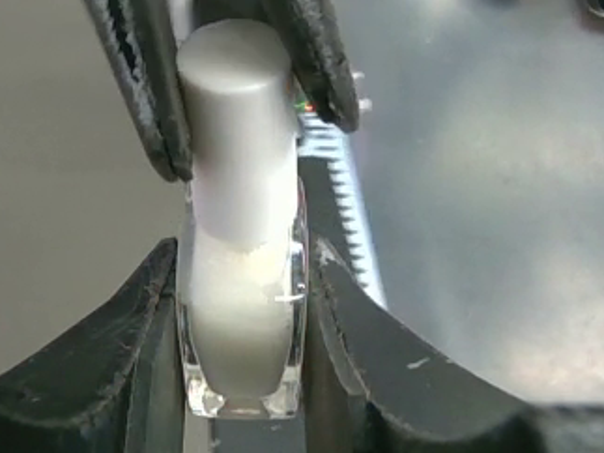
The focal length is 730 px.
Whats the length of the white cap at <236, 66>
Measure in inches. 1.3 inches
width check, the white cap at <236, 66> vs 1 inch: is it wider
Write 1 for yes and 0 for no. 0
